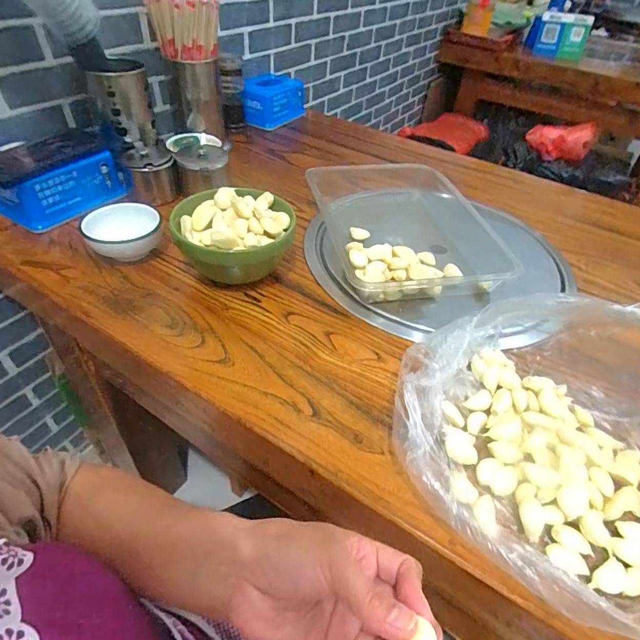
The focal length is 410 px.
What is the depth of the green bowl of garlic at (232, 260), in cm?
52.2
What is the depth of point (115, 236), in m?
0.520
